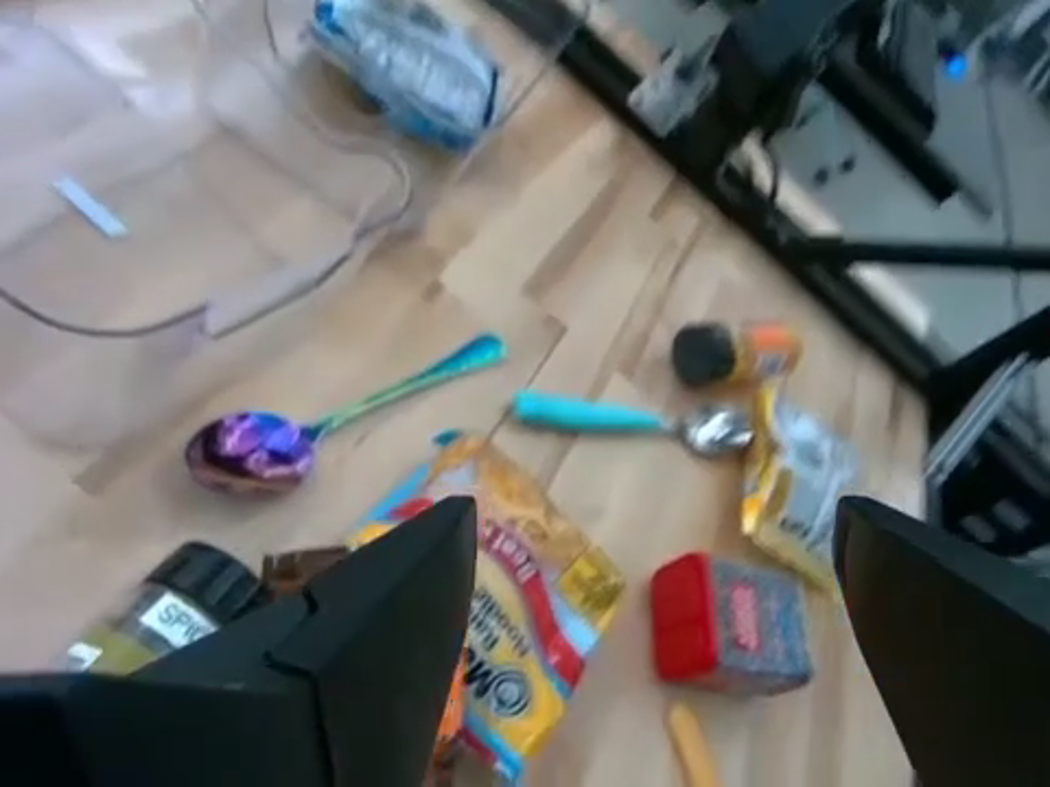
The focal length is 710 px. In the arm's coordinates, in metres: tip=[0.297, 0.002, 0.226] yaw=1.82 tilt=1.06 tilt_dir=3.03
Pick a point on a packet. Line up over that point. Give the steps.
Packet: at (801, 460)
Where the gripper would land: (292, 742)
Error right in the image ≈ 0.281 m
Error up in the image ≈ 0.196 m
Image right, in the arm's axes = (cos(yaw), sin(yaw)) = (cos(1.82), sin(1.82)) = (-0.247, 0.969)
Image up, in the arm's axes = (-sin(yaw), cos(yaw)) = (-0.969, -0.247)
Move = error right · image right + error up · image up = 0.281 · (-0.247, 0.969) + 0.196 · (-0.969, -0.247) = (-0.259, 0.224) m
New position = tip + move = (0.297, 0.002) + (-0.259, 0.224) = (0.038, 0.226) m
Distance to move = √((-0.259)² + 0.224²) = 0.342 m
Lined up to begin with (within 0.02 m)? 0.342 ≥ 0.02, so no
